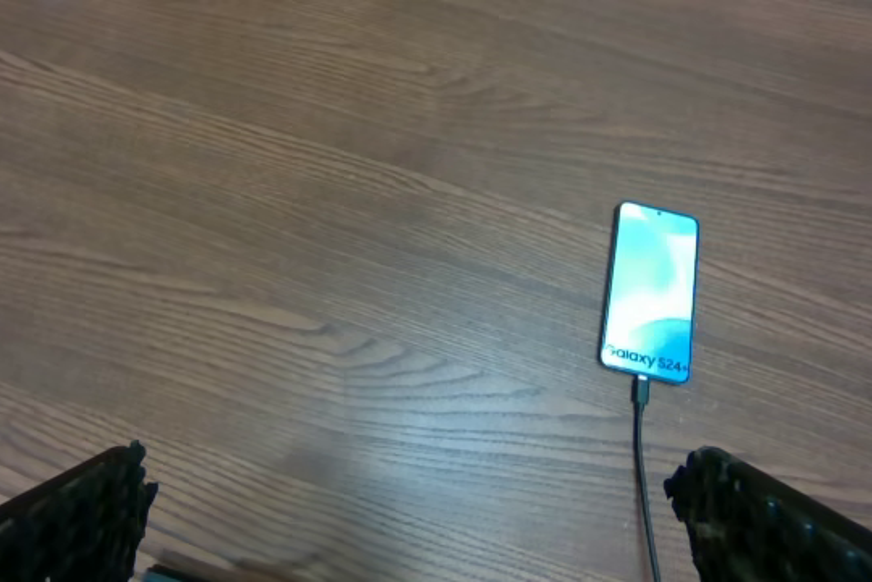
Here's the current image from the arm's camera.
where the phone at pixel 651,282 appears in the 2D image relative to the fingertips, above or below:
Above
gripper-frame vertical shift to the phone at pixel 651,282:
Down by 12.2 cm
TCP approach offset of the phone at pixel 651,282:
34.6 cm
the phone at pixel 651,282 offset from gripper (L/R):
Right by 22.3 cm
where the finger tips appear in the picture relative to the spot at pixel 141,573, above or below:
Above
